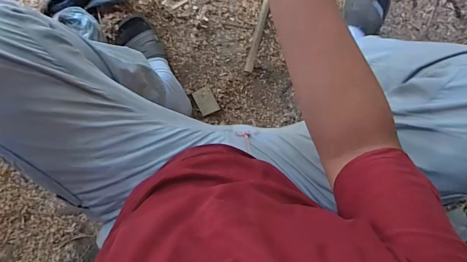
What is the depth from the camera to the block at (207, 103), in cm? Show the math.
Edge pixels: (199, 88), (212, 113)
True size across the line of sight: about 7.4 cm
Apparent size = sqrt((212 - 199)^2 + (113 - 88)^2) = 28 px
Focal length: about 320 px
Depth = focal length * true size / apparent size = 320 * 7.4 / 28 = 84.6 cm
